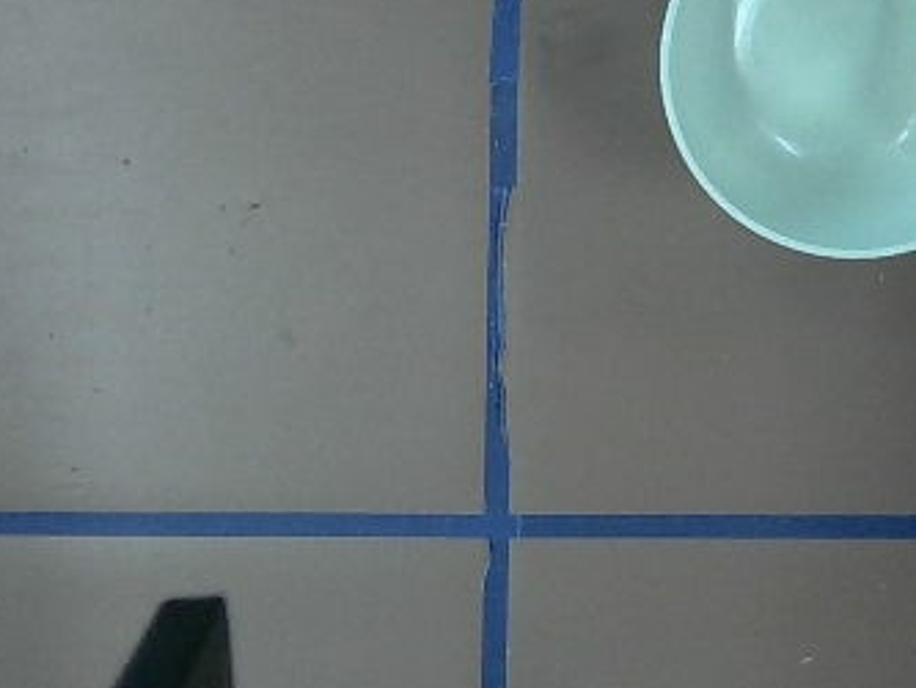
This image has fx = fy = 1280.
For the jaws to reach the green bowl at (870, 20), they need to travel 11.5 cm to the right, 7.3 cm up and 31.4 cm forward.
